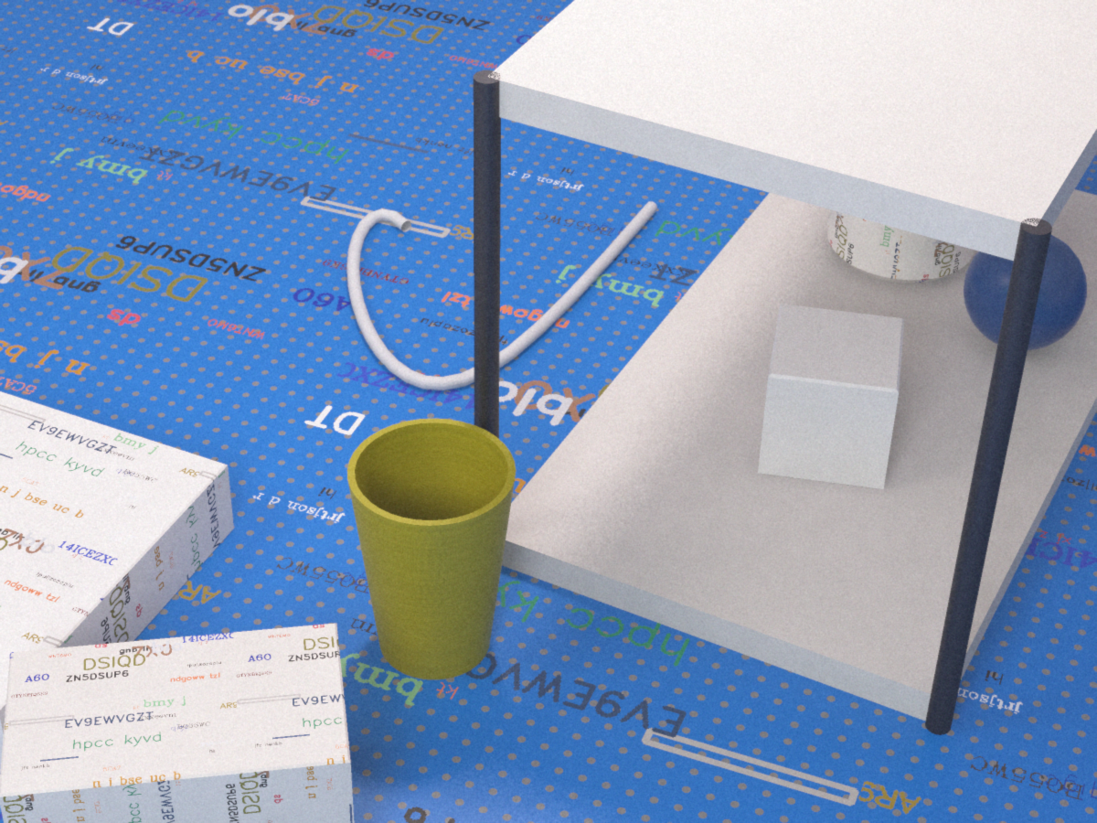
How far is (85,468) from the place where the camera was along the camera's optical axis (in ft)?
2.925

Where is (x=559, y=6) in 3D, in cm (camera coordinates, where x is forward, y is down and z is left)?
(133.3, -26.4, -0.7)

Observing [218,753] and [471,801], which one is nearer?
[218,753]

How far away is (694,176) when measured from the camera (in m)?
1.168

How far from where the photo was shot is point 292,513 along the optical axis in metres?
0.929

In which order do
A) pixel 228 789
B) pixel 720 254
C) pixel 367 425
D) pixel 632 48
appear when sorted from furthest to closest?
pixel 720 254 → pixel 367 425 → pixel 632 48 → pixel 228 789

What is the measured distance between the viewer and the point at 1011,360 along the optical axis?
71.3 centimetres

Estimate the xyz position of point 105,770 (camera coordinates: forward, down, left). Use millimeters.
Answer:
(713, 125, 155)

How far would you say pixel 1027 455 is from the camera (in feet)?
3.111

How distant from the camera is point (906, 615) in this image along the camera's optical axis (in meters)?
0.861

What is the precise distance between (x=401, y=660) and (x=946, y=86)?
0.318 metres

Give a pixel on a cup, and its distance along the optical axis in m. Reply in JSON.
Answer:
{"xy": [432, 560], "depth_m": 0.796}

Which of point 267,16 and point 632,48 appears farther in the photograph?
point 267,16

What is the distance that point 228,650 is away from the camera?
76.1 cm

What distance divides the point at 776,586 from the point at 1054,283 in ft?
0.728

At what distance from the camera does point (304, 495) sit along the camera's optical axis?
3.083 feet

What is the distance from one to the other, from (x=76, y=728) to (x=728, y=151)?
1.018 feet

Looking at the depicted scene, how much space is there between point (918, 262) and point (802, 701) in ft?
0.964
